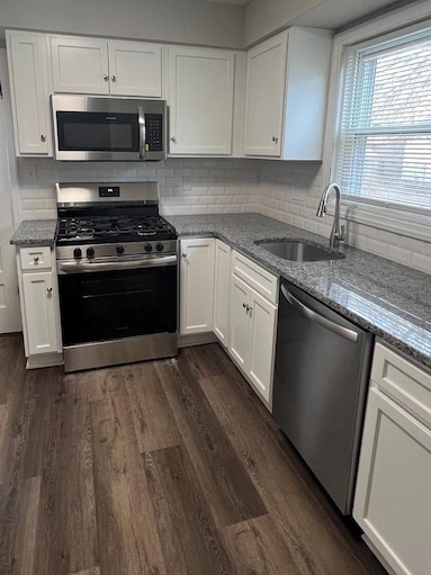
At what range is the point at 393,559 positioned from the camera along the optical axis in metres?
1.46

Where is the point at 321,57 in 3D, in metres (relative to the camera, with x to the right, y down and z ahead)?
(0.68, -1.50, 2.31)

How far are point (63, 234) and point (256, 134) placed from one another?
1.58m

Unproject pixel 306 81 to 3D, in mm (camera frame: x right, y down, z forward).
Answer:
(588, -1348, 2334)

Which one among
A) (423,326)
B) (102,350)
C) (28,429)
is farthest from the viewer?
(102,350)

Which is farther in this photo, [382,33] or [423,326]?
[382,33]

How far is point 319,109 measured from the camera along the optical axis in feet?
7.97

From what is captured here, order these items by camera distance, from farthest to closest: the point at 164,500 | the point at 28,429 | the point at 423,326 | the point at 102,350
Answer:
the point at 102,350 → the point at 28,429 → the point at 164,500 → the point at 423,326

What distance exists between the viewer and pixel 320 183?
2620mm

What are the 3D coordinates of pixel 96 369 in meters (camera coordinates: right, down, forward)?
(-0.86, 0.56, 2.71)

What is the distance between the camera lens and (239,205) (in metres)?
3.38

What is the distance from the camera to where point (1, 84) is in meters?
2.50

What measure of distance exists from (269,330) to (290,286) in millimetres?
368

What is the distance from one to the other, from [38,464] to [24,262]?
1.18 m

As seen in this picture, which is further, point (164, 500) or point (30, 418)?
point (30, 418)

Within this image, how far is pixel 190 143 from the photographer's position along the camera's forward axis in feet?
9.23

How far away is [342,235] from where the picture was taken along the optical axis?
96.0 inches

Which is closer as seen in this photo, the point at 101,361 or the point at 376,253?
the point at 376,253

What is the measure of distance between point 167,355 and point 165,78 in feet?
6.74

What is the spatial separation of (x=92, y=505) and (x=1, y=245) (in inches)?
81.7

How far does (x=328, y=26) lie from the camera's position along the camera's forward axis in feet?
7.27

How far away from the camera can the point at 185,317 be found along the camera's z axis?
2.86 m

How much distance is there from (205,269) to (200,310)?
32 cm
